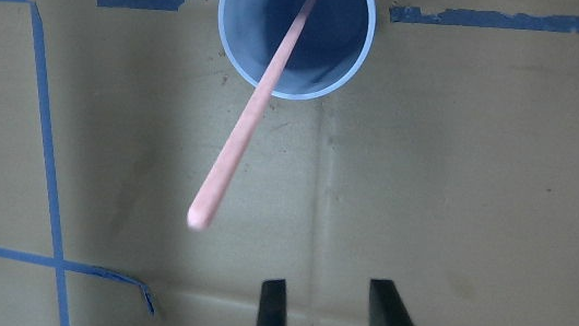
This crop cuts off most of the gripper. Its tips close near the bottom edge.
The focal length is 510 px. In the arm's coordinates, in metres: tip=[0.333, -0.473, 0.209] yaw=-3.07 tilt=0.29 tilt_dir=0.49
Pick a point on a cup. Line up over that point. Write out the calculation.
Cup: pixel (344, 30)
Where the gripper would land: (385, 149)
Offset right in the picture ≈ -0.028 m
Offset up in the picture ≈ 0.084 m
Picture right, in the arm's axes = (cos(yaw), sin(yaw)) = (cos(-3.07), sin(-3.07)) = (-0.997, -0.072)
Picture up, in the arm's axes = (-sin(yaw), cos(yaw)) = (0.072, -0.997)
Move = offset right × picture right + offset up × picture up = -0.028 × (-0.997, -0.072) + 0.084 × (0.072, -0.997) = (0.034, -0.082) m
Goal = tip + move = (0.333, -0.473) + (0.034, -0.082) = (0.367, -0.555) m
Length of the move = √(0.034² + (-0.082)²) = 0.089 m
Lined up already (within 0.02 m)? 0.089 ≥ 0.02, so no
